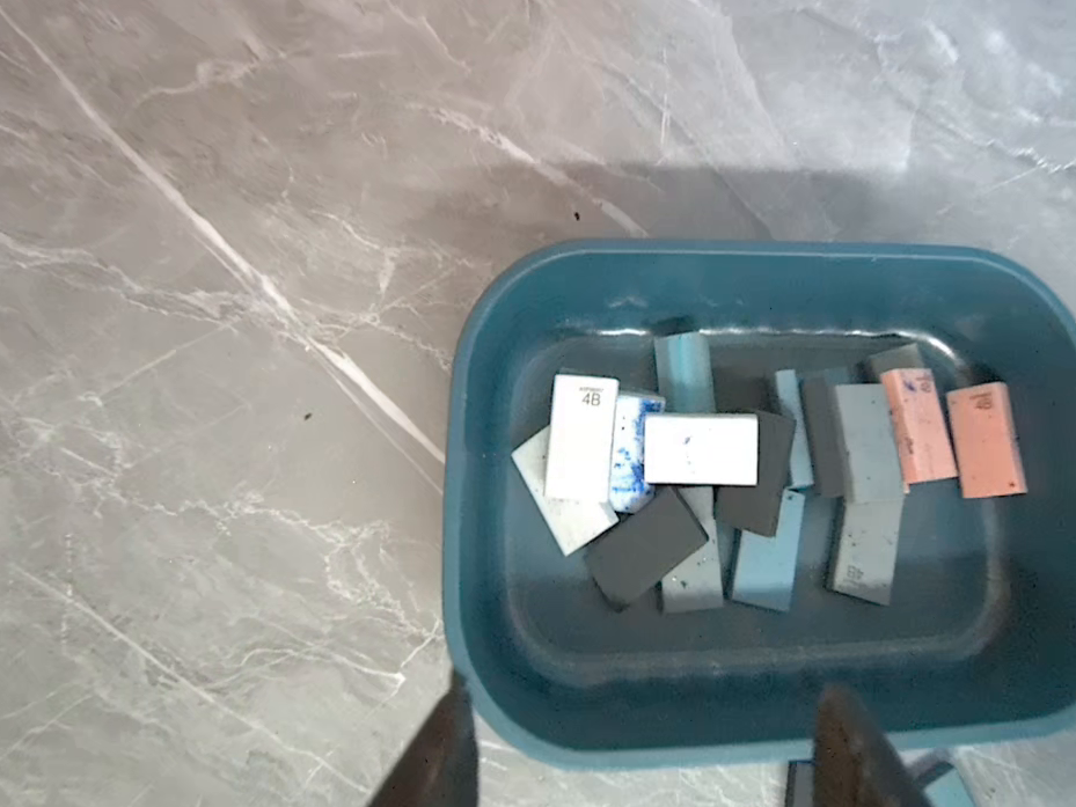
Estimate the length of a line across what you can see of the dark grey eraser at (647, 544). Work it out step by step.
True size ~ 4.6 cm
Edges: (596, 584), (691, 512)
Apparent size = sqrt((691 - 596)**2 + (584 - 512)**2) = 119 px
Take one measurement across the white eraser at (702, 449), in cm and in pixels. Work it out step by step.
True size ~ 4.3 cm
Edges: (645, 449), (756, 449)
Apparent size = 756 - 645 = 111 px
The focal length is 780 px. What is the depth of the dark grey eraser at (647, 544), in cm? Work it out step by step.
Distance from the camera = focal length * true size / apparent size = 780 * 4.6 / 119 = 30.2 cm
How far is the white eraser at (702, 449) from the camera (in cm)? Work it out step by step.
Distance from the camera = focal length * true size / apparent size = 780 * 4.3 / 111 = 30.2 cm
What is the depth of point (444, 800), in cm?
7.8
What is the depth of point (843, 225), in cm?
37.9
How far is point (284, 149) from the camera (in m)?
0.351
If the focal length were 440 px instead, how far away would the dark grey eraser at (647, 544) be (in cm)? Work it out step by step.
Distance from the camera = focal length * true size / apparent size = 440 * 4.6 / 119 = 17.0 cm
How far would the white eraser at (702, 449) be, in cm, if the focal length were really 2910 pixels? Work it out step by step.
Distance from the camera = focal length * true size / apparent size = 2910 * 4.3 / 111 = 112.7 cm
